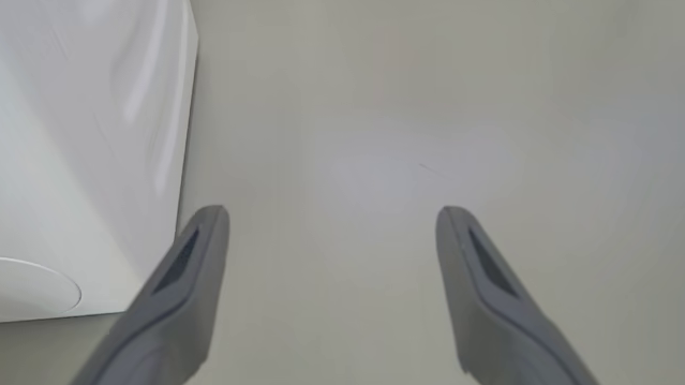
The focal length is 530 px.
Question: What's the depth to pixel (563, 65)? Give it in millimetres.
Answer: 664 millimetres

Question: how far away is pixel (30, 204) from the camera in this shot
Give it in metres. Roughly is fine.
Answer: 0.33 metres

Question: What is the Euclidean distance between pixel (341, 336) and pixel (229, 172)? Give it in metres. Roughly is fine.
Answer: 0.22 metres

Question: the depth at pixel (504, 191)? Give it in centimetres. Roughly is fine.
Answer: 54 centimetres

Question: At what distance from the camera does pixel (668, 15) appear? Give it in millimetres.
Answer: 727 millimetres

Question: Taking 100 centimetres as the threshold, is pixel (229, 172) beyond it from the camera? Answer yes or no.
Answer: no

